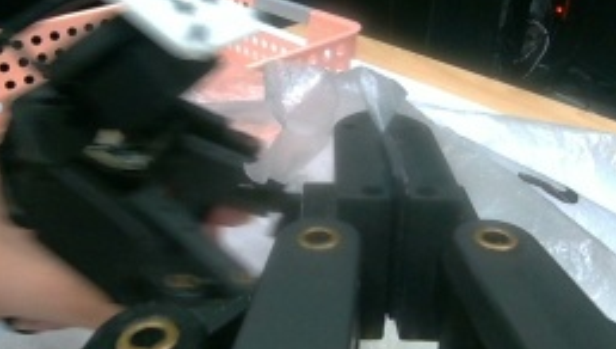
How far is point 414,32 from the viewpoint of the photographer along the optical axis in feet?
4.804

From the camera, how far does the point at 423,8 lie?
4.637ft

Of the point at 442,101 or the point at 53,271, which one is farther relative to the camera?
the point at 442,101

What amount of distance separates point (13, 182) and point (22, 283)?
3.2 cm

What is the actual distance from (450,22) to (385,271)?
59.38 inches

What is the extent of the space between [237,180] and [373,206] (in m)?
0.131

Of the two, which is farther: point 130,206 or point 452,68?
point 452,68

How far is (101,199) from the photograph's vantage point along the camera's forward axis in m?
0.149

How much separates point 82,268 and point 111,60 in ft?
0.201

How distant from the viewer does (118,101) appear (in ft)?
0.535

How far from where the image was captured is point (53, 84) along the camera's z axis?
6.15 inches

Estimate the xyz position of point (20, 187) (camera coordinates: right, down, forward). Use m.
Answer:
(-0.082, 0.003, 0.152)

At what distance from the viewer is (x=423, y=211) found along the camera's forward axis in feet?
0.257

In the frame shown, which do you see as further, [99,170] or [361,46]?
[361,46]

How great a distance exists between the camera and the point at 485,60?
1.671 metres

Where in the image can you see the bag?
[313,106]

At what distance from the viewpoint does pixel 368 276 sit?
0.083 m

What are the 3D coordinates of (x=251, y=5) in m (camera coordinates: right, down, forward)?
(-0.055, -0.167, 0.508)
